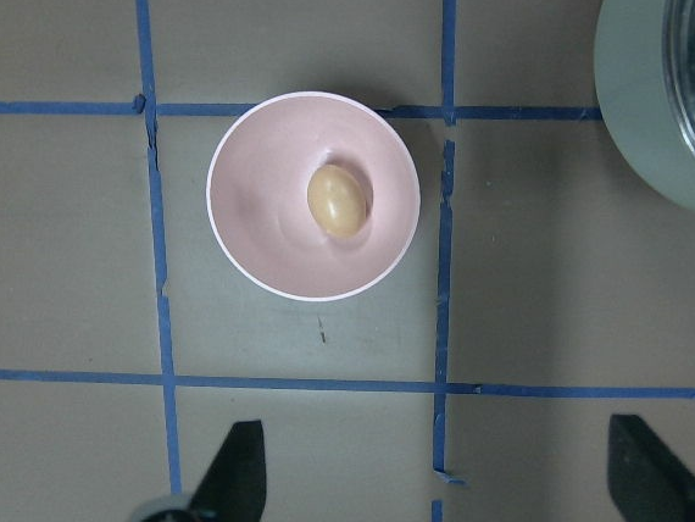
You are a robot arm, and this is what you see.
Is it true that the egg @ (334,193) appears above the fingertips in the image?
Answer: Yes.
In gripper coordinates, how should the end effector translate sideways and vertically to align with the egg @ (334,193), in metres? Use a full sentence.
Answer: It's 0.055 m to the left and 0.056 m up in the gripper's frame.
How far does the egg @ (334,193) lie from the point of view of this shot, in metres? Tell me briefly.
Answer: Its depth is about 0.423 m.
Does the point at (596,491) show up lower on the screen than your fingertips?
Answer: Yes.
